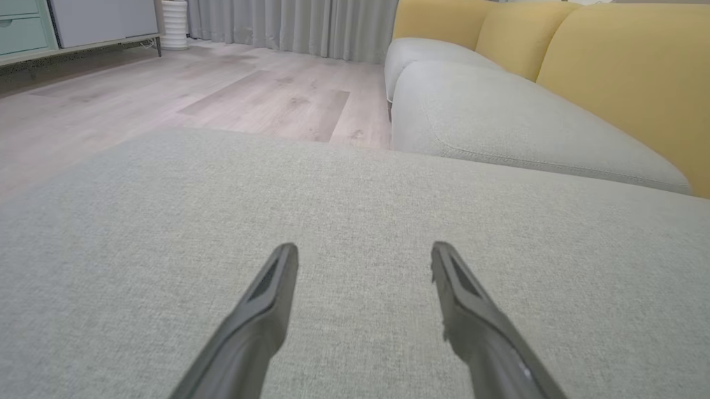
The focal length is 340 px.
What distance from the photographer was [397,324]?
199 millimetres

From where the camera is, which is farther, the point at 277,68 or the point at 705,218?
the point at 277,68

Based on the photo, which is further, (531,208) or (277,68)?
(277,68)

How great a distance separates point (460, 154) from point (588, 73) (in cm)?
87.5

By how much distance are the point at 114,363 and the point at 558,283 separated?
27.9 cm

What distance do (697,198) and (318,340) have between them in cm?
57.9

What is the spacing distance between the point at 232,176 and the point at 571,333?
309 mm

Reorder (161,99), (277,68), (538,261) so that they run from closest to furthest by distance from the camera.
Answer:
(538,261)
(161,99)
(277,68)

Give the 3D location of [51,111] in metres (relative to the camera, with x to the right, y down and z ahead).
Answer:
(-1.282, -0.372, 1.454)

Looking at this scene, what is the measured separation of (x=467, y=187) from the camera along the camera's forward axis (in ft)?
1.193

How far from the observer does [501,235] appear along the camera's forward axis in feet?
0.933

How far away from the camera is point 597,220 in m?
0.327

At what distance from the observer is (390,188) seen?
34.2cm

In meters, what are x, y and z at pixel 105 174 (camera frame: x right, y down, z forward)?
(-0.241, -0.024, 0.332)

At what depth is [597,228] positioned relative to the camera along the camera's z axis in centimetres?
31.1

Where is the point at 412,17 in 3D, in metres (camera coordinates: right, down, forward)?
(0.427, -1.345, 2.608)

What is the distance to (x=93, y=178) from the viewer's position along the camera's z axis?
32.4cm

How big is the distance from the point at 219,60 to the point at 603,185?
9.530ft

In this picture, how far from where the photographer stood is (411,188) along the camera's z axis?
0.347 meters

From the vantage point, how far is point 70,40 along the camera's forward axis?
5.947 ft

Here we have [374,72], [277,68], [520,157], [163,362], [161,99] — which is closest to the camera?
[163,362]

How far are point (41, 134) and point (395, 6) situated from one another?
3.002 meters

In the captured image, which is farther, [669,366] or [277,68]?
[277,68]
